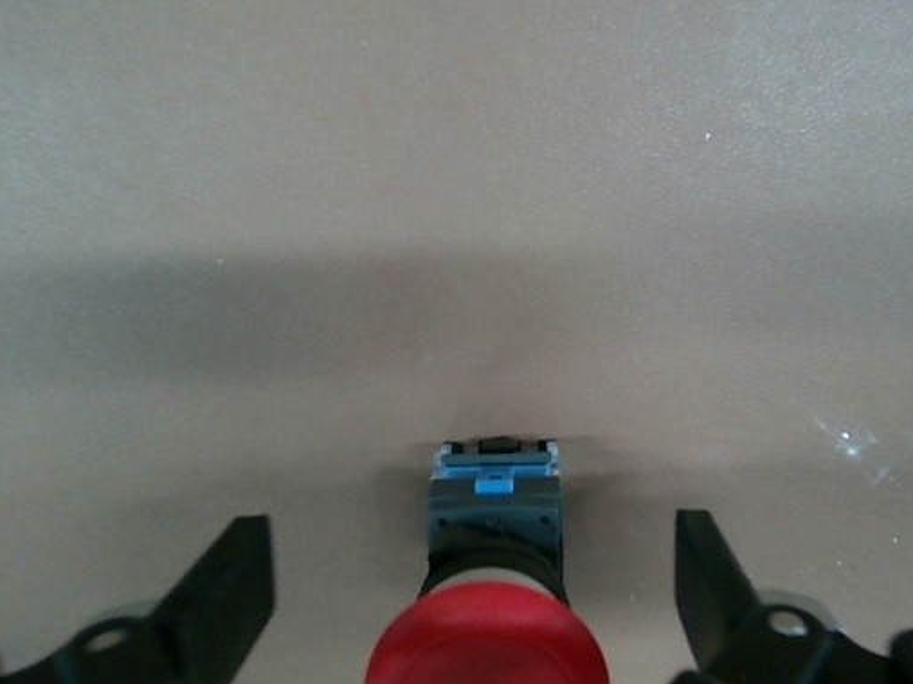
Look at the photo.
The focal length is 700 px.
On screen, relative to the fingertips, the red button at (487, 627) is lower.
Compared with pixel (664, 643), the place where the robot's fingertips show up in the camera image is higher.
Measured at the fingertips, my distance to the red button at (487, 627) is 2.3 inches.
